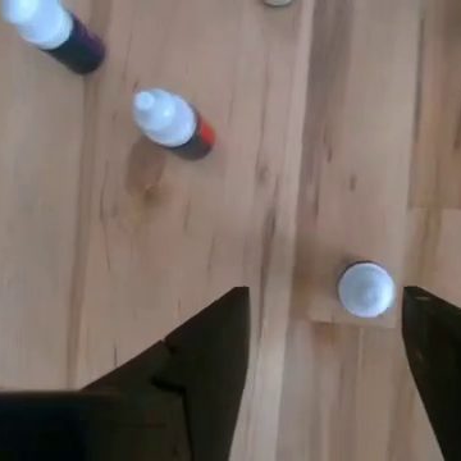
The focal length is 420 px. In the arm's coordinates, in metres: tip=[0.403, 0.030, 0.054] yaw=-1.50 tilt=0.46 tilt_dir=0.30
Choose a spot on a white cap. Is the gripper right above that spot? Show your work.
White cap: at (365, 283)
Where the gripper would land: (333, 290)
Offset right in the image ≈ 0.010 m
Offset up in the image ≈ 0.004 m
Image right, in the arm's axes = (cos(yaw), sin(yaw)) = (cos(-1.50), sin(-1.50)) = (0.071, -0.997)
Image up, in the arm's axes = (-sin(yaw), cos(yaw)) = (0.997, 0.071)
Move = offset right × image right + offset up × image up = 0.010 × (0.071, -0.997) + 0.004 × (0.997, 0.071) = (0.005, -0.010) m
New position = tip + move = (0.403, 0.030) + (0.005, -0.010) = (0.408, 0.020) m
Distance to move = √(0.005² + (-0.010)²) = 0.011 m
Lined up (within 0.02 m)? 0.011 < 0.02, so yes
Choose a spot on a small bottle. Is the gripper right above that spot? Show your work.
Small bottle: at (172, 123)
Where the gripper would land: (333, 290)
Offset right in the image ≈ -0.052 m
Offset up in the image ≈ 0.056 m
Image right, in the arm's axes = (cos(yaw), sin(yaw)) = (cos(-1.50), sin(-1.50)) = (0.071, -0.997)
Image up, in the arm's axes = (-sin(yaw), cos(yaw)) = (0.997, 0.071)
Move = offset right × image right + offset up × image up = -0.052 × (0.071, -0.997) + 0.056 × (0.997, 0.071) = (0.052, 0.056) m
New position = tip + move = (0.403, 0.030) + (0.052, 0.056) = (0.455, 0.086) m
Distance to move = √(0.052² + 0.056²) = 0.076 m
Lined up (within 0.02 m)? 0.076 ≥ 0.02, so no
